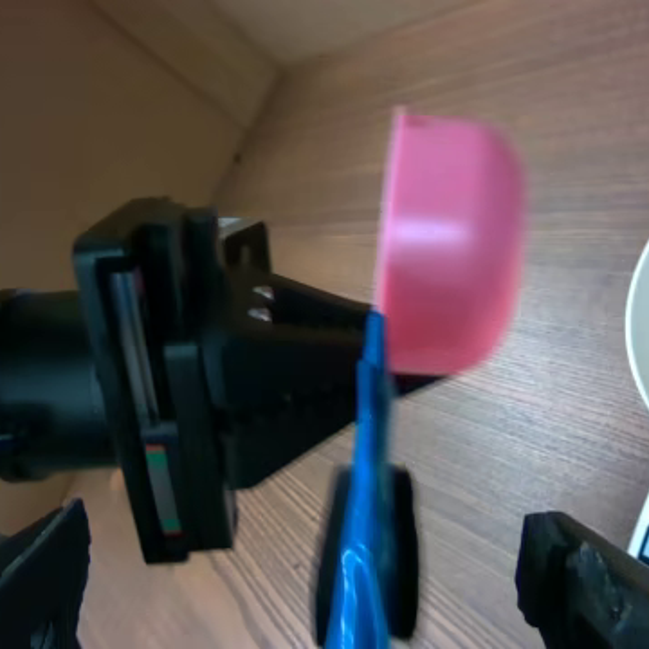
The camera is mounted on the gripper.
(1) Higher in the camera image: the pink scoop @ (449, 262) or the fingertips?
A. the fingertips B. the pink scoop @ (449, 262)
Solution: B
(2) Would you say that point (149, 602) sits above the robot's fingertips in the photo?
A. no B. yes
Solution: A
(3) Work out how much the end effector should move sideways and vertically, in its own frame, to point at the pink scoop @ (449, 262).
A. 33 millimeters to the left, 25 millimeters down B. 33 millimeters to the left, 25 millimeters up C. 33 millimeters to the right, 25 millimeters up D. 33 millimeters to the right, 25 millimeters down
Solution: C
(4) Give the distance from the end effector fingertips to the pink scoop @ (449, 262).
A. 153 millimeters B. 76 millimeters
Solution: B
